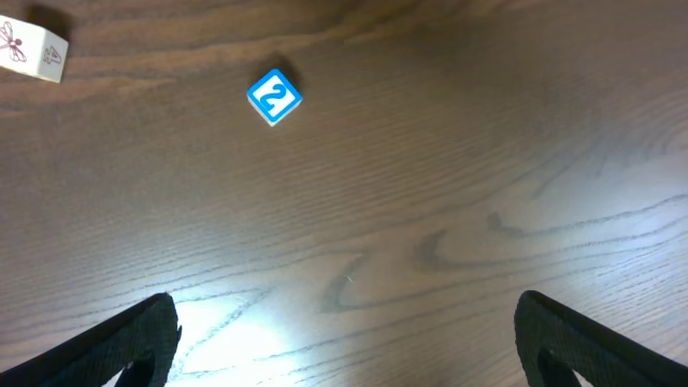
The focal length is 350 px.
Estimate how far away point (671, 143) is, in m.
0.371
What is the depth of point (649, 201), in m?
0.371
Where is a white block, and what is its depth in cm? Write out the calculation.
Position in the image: (32, 47)
Edge pixels: (23, 72), (36, 26)
Span in the image = √((36 − 23)² + (72 − 26)²) = 48 px
Real span ≈ 3.1 cm
Depth = focal length × real span ÷ span in the image = 350 × 3.1 ÷ 48 = 22.6 cm
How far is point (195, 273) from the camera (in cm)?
28.2
